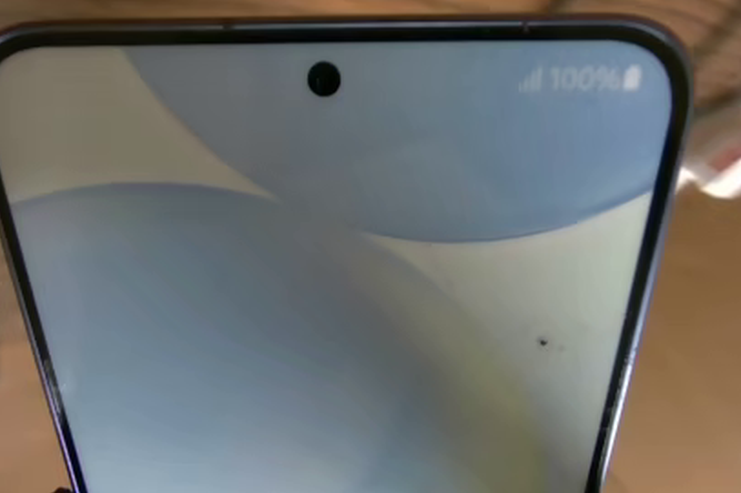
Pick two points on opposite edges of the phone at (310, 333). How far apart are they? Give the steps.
Real size ≈ 7.4 cm
Edges: (30, 336), (638, 330)
Size in the image = sqrt((638 - 30)^2 + (336 - 330)^2) = 608 px
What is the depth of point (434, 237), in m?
0.066
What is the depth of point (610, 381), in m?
0.075
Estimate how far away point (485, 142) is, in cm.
6.1
